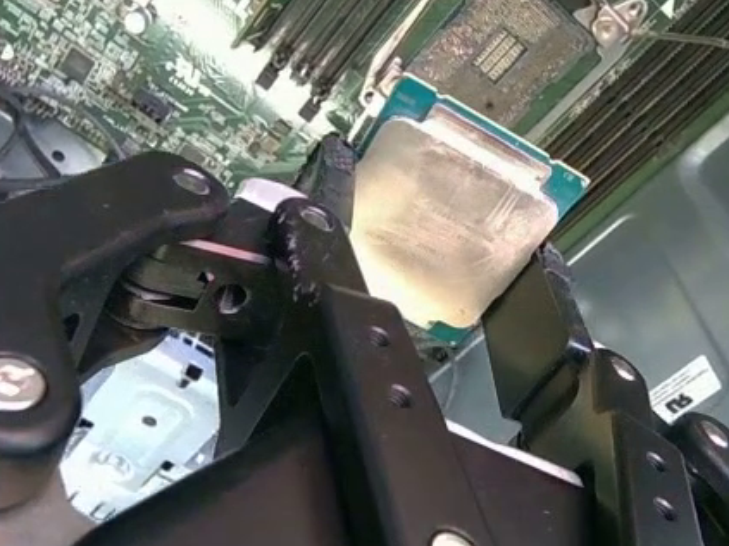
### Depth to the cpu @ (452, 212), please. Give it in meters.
0.140 m

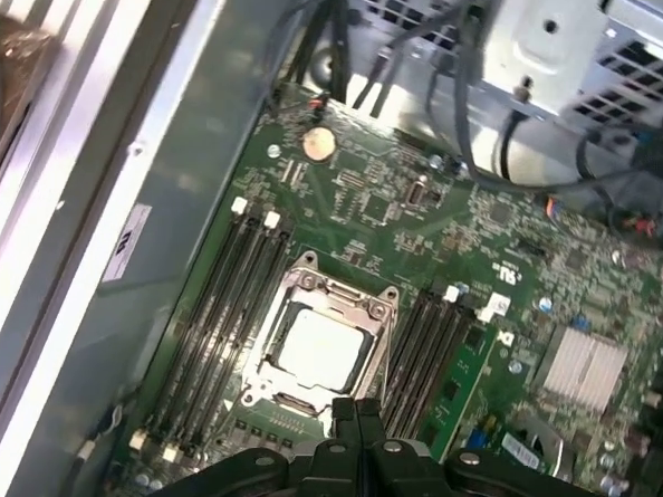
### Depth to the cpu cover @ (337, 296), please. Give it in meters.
0.269 m

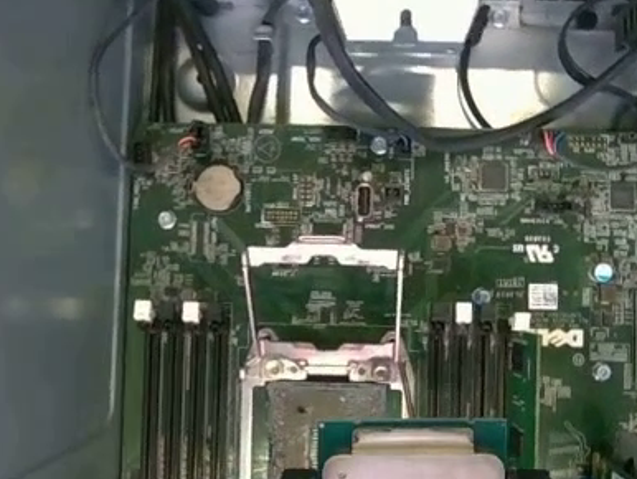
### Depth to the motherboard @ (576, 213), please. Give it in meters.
0.284 m

